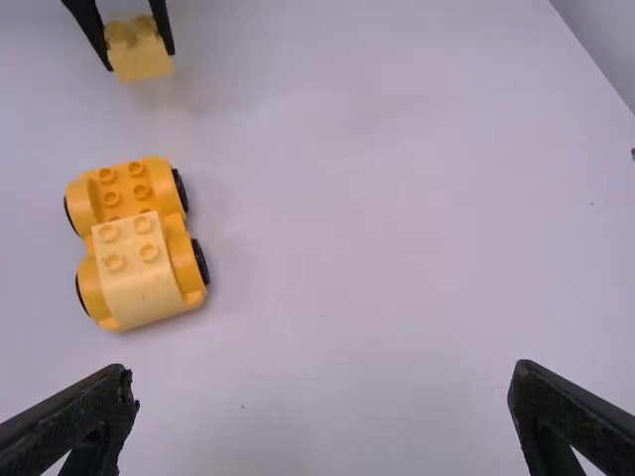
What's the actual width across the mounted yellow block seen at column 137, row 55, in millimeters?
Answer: About 31mm.
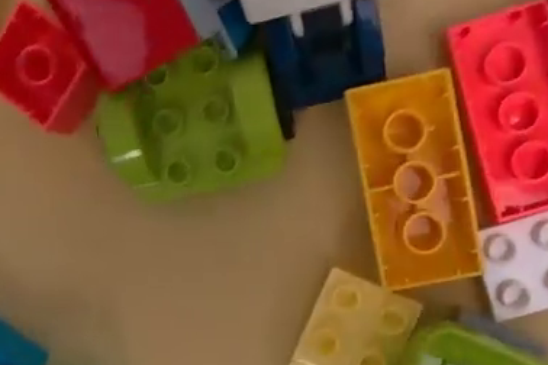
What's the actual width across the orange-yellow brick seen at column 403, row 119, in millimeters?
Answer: About 32mm.
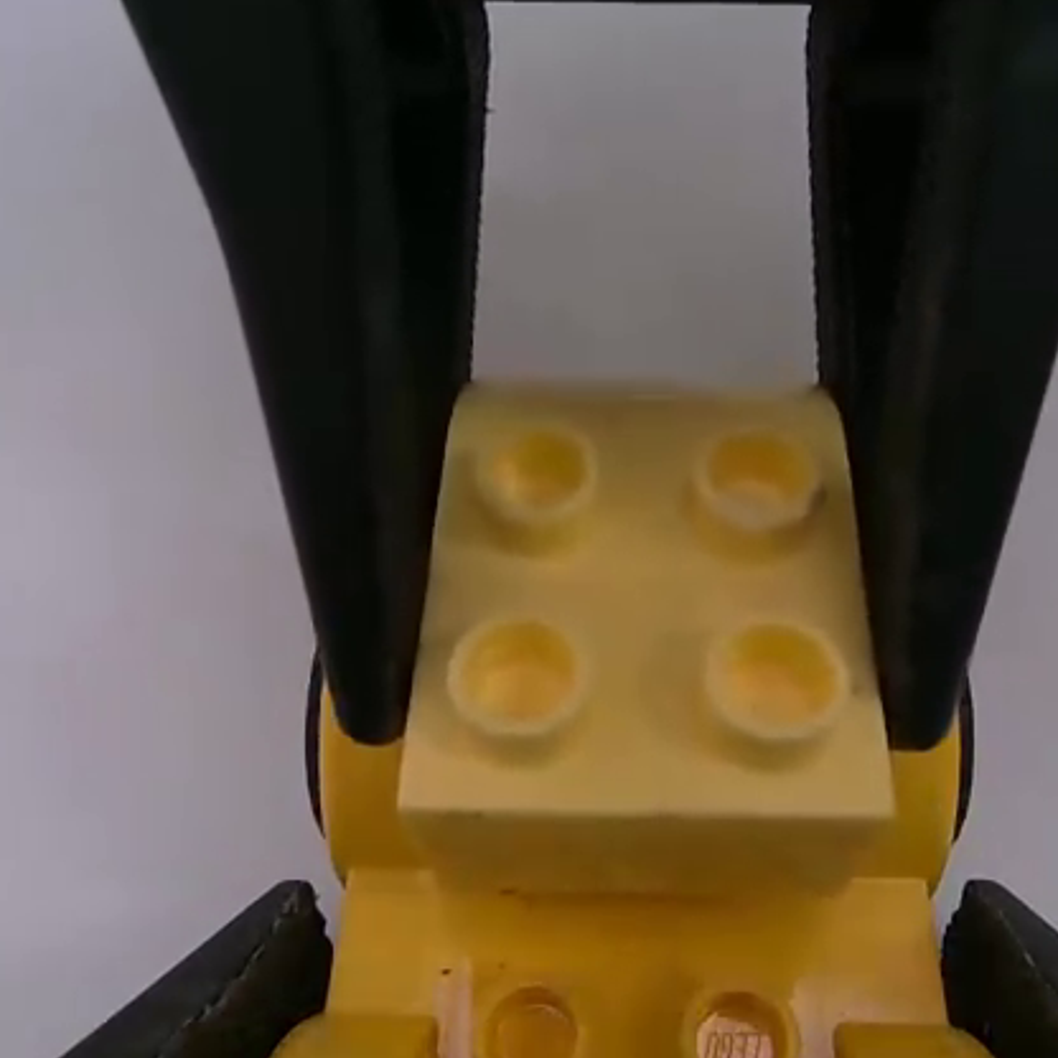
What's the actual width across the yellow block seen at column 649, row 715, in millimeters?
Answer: About 32mm.
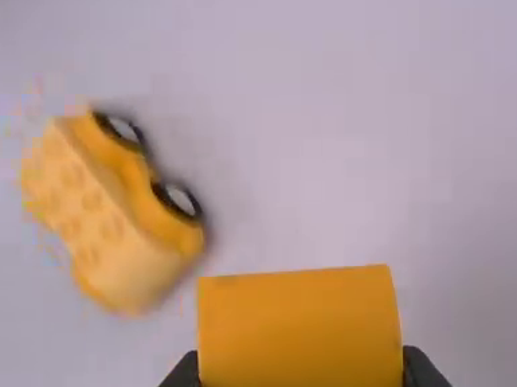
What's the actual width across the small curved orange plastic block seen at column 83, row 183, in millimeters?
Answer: About 48mm.
